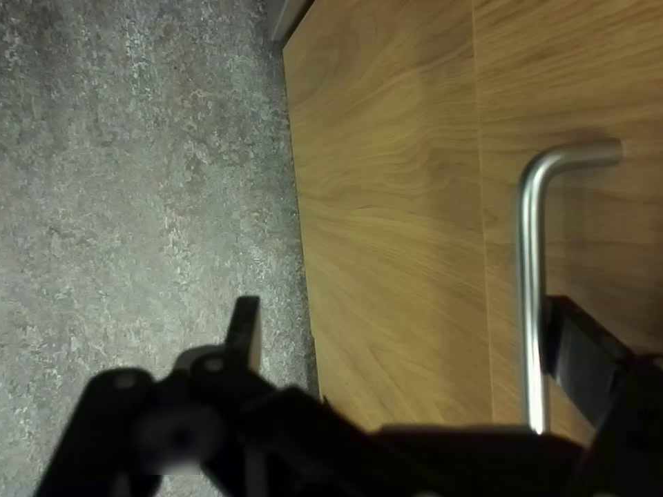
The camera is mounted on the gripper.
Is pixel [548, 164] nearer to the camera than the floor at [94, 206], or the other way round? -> Pixel [548, 164]
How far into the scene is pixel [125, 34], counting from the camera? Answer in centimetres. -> 77.4 cm
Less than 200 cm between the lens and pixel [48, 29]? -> Yes
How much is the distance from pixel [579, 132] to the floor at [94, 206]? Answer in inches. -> 30.3 in
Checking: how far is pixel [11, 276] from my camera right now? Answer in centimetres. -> 78.0 cm
